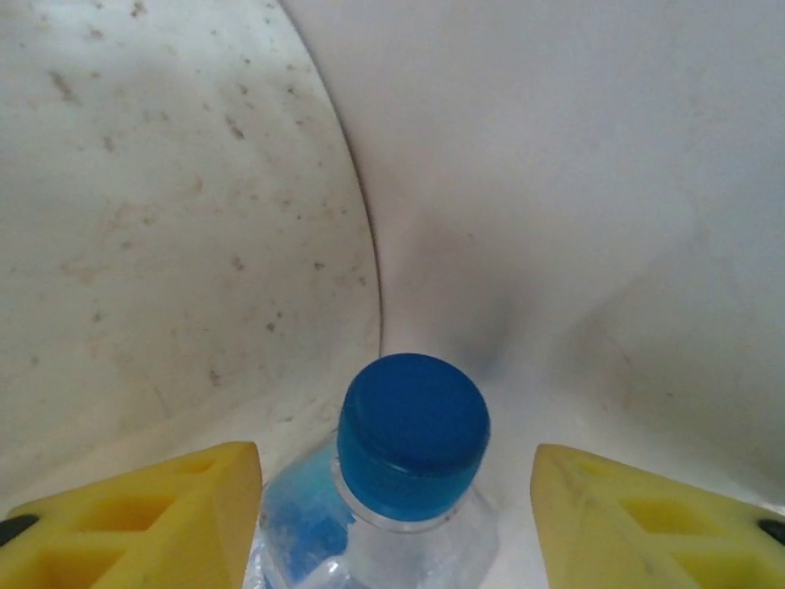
Q1. Determine the physical width of the blue cap.
A1. 0.03 m

Q2. Report the point-to-point distance between the bottle located at (380,509) and the blue cap located at (415,420).
A2. 0.02 m

Q3. Need depth of the blue cap from the camera.
A3. 0.09 m

Q4. How far does the bottle lie from the point of view of this shot?
A4. 0.09 m

